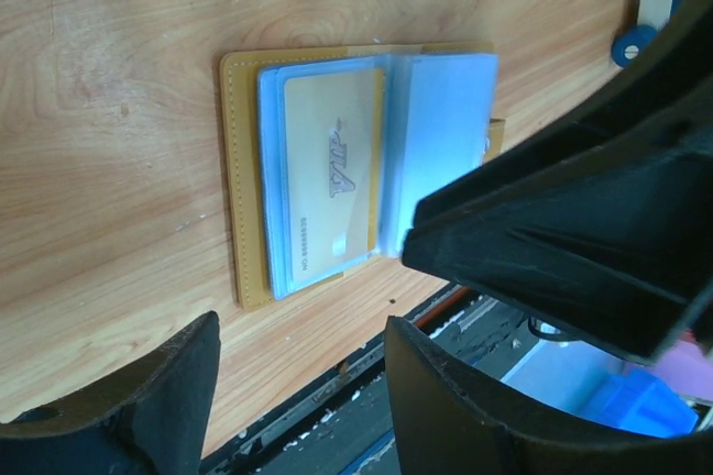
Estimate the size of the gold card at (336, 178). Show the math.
Actual size ≈ 8.5 cm
Edge pixels: (333, 74), (340, 266)
Size in pixels = √((340 - 333)² + (266 - 74)²) = 192 px
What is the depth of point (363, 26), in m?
0.195
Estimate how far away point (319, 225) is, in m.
0.208
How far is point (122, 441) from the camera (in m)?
0.068
